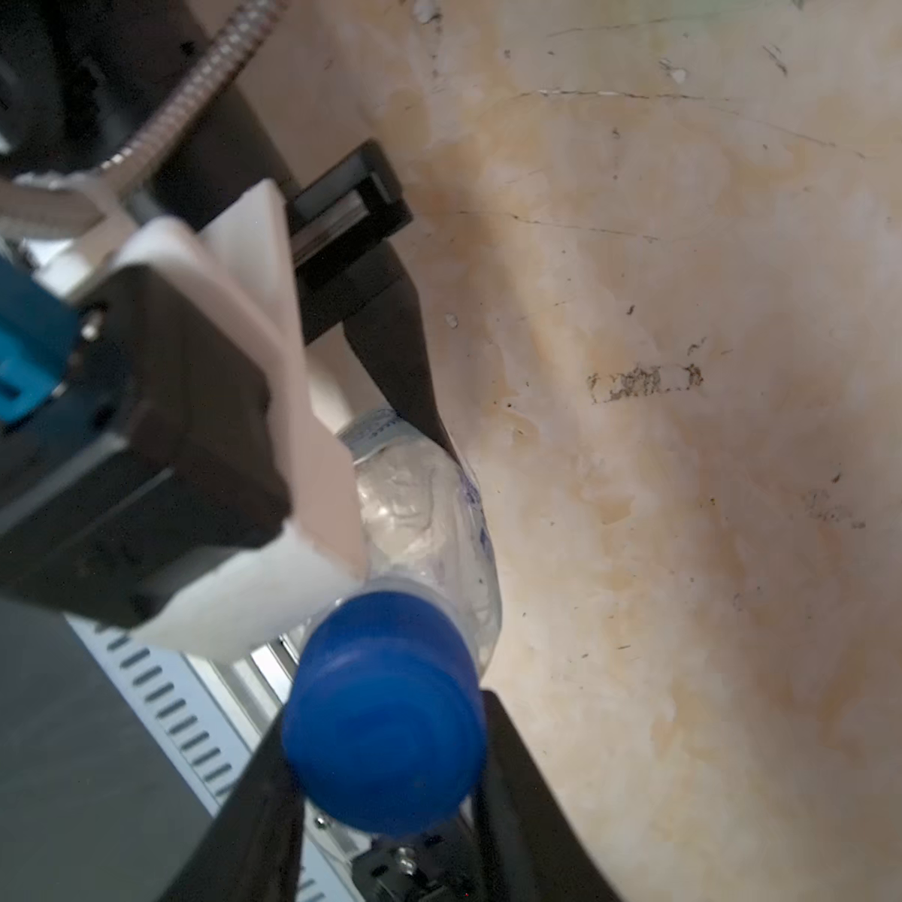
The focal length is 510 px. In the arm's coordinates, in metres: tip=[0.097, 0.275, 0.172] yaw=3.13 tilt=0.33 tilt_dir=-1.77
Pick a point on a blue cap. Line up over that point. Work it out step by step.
Blue cap: pixel (385, 719)
Where the gripper would land: (371, 503)
Error right in the picture ≈ -0.002 m
Error up in the picture ≈ 0.016 m, ignoring height (the point only appears below the landing spot because of the viewpoint)
Picture right, in the arm's axes = (cos(yaw), sin(yaw)) = (cos(3.13), sin(3.13)) = (-1.000, 0.012)
Picture up, in the arm's axes = (-sin(yaw), cos(yaw)) = (-0.012, -1.000)
Move = error right × picture right + error up × picture up = -0.002 × (-1.000, 0.012) + 0.016 × (-0.012, -1.000) = (0.002, -0.016) m
New position = tip + move = (0.097, 0.275) + (0.002, -0.016) = (0.099, 0.259) m
Length of the move = √(0.002² + (-0.016)²) = 0.016 m
Lined up to begin with (within 0.02 m)? 0.016 < 0.02, so yes
